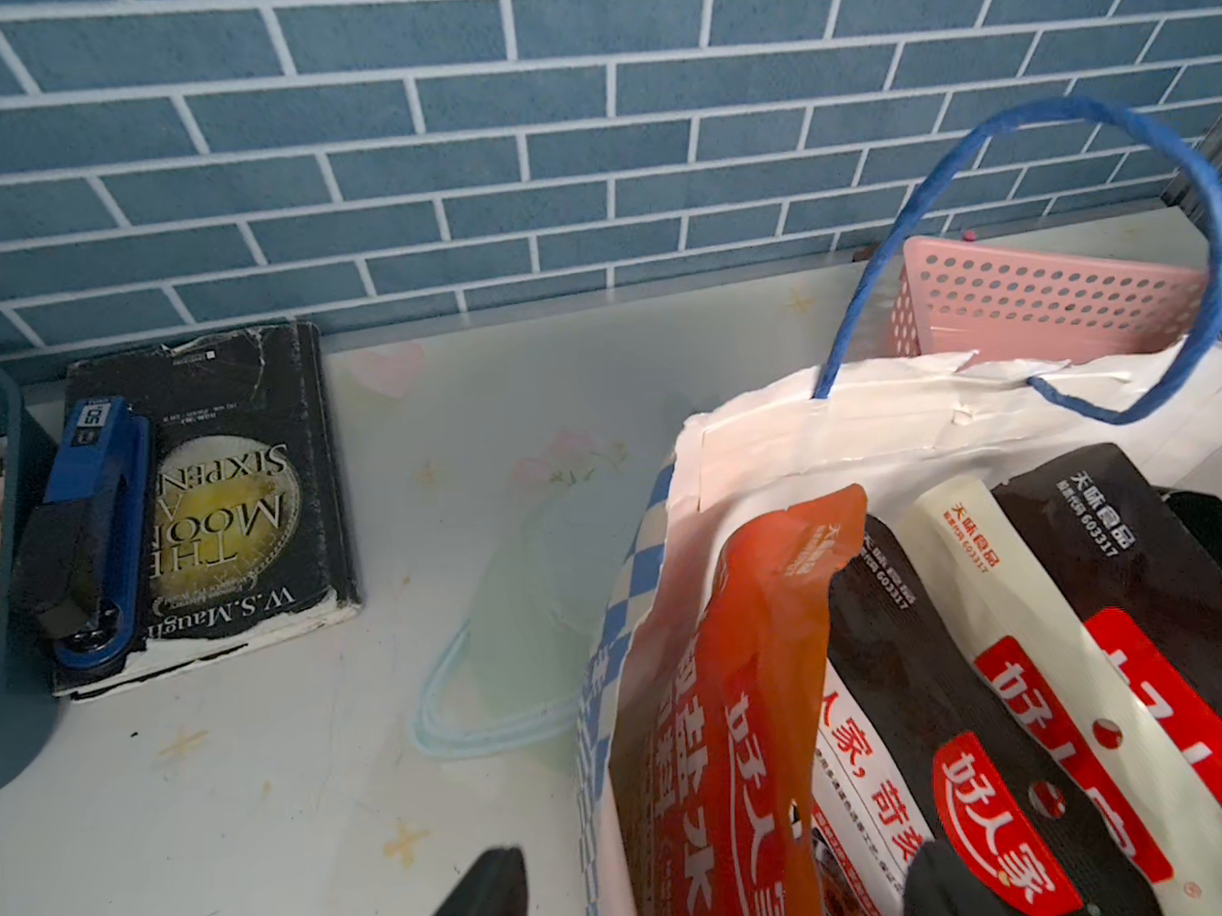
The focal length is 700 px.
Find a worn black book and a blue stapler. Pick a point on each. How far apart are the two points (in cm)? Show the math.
Worn black book: pixel (247, 578), depth ≈ 41.1 cm
Blue stapler: pixel (75, 586), depth ≈ 34.9 cm
Offset across the image ≈ 4.6 cm
Depth offset = 41.1 − 34.9 = 6.2 cm
Total distance = √(offset across the image² + depth offset²) = √(4.6² + 6.2²) = 7.7 cm
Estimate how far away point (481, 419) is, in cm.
50.5
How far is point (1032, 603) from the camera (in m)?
0.223
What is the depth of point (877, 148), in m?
0.572
